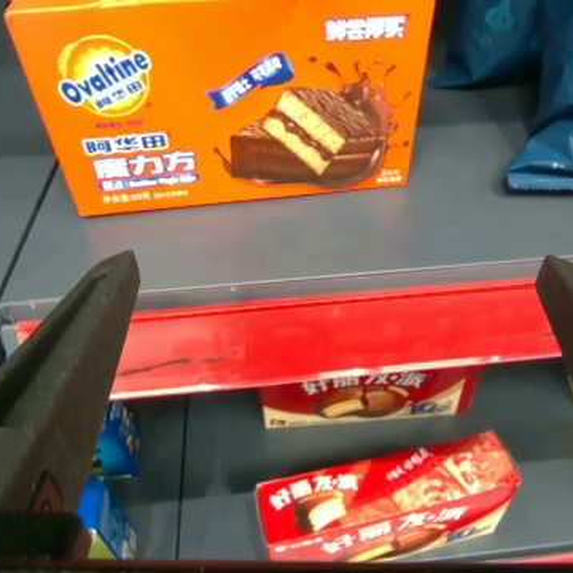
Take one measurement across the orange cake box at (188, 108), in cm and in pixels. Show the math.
Actual size ≈ 20.3 cm
Edge pixels: (40, 108), (417, 108)
Size in the image = 417 - 40 = 377 px
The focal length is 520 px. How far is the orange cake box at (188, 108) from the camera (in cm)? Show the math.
Distance from the camera = focal length * actual size / size in the image = 520 * 20.3 / 377 = 28.0 cm
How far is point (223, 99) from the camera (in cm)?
27.7
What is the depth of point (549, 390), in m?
0.743
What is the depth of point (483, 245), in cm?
28.6
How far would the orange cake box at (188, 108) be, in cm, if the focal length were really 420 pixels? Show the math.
Distance from the camera = focal length * actual size / size in the image = 420 * 20.3 / 377 = 22.6 cm
